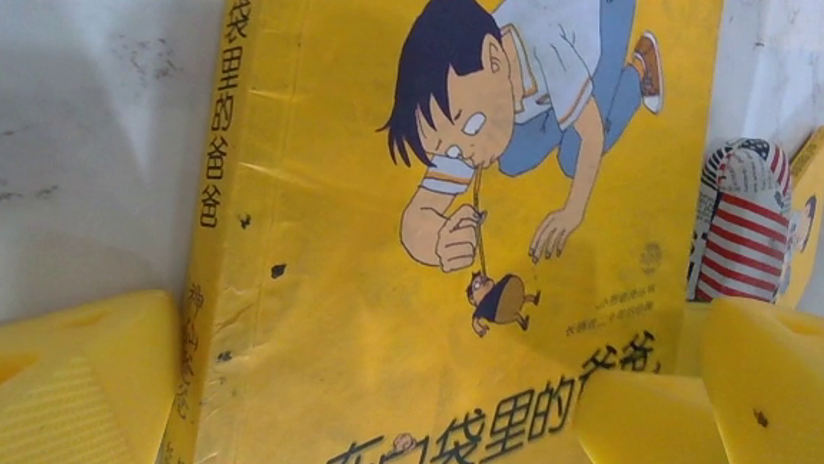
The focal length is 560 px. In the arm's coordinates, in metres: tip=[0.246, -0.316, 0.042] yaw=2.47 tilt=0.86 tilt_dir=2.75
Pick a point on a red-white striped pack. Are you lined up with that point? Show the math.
Red-white striped pack: pixel (746, 216)
Spot straight below the gripper: (376, 287)
Offset right in the picture ≈ 0.198 m
Offset up in the picture ≈ -0.045 m, after correcting for the viewing angle (in raw pixels, the point is above the landing spot)
Picture right, in the arm's axes = (cos(yaw), sin(yaw)) = (cos(2.47), sin(2.47)) = (-0.783, 0.622)
Picture up, in the arm's axes = (-sin(yaw), cos(yaw)) = (-0.622, -0.783)
Move = offset right * picture right + offset up * picture up = 0.198 * (-0.783, 0.622) + (-0.045) * (-0.622, -0.783) = (-0.127, 0.158) m
Goal = tip + move = (0.246, -0.316) + (-0.127, 0.158) = (0.119, -0.158) m
Distance to move = sqrt((-0.127)^2 + 0.158^2) = 0.203 m
Lined up (within 0.02 m)? 0.203 >= 0.02, so no
